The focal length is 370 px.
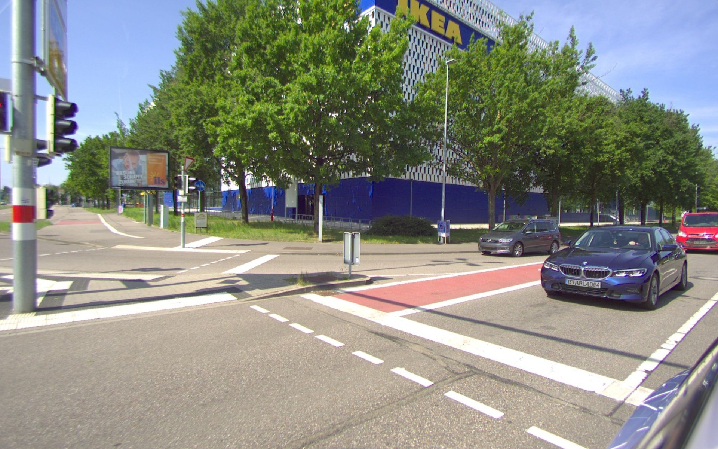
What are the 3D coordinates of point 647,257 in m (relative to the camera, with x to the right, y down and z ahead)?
(5.21, 0.63, 6.59)

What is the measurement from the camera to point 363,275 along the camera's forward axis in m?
9.00

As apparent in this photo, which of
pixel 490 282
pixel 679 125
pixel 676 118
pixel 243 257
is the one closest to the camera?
pixel 490 282

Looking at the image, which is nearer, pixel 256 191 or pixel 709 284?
pixel 709 284

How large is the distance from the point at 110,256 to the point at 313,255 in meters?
7.12

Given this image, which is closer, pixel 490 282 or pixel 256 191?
pixel 490 282

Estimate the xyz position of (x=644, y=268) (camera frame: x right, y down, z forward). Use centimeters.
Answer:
(496, 78, 634)

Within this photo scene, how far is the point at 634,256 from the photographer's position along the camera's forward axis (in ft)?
21.7

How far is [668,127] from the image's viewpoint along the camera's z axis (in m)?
41.3

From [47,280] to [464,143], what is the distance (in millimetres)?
21752

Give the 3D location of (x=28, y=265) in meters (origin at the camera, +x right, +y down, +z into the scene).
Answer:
(-8.85, 1.19, 10.09)

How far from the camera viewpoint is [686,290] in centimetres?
807

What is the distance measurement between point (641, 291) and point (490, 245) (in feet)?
33.5

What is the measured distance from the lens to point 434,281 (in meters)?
8.98

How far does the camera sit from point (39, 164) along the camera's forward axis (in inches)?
338

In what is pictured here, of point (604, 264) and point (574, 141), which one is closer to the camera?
point (604, 264)

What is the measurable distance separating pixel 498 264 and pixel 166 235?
54.9 feet

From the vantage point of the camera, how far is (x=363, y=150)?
69.7 feet

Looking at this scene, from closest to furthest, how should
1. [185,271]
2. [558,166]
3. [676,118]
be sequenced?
[185,271] < [558,166] < [676,118]

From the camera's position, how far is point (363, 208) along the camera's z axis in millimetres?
38523

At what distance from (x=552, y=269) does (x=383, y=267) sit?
5.09m

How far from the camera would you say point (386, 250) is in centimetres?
1697

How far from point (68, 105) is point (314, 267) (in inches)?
279
